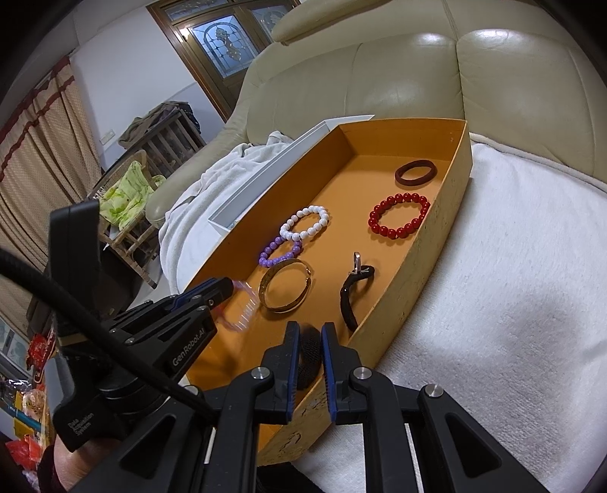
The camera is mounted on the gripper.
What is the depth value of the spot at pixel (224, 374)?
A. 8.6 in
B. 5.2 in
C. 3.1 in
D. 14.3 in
A. 8.6 in
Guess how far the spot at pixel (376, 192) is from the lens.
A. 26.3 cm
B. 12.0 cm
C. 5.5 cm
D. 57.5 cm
A. 26.3 cm
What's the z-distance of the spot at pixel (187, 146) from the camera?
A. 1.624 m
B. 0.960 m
A. 1.624 m
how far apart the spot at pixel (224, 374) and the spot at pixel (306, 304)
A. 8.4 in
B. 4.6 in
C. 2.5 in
B. 4.6 in
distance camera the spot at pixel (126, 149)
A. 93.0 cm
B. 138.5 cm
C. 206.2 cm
B. 138.5 cm
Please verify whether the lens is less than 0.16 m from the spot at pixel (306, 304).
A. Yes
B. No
B. No
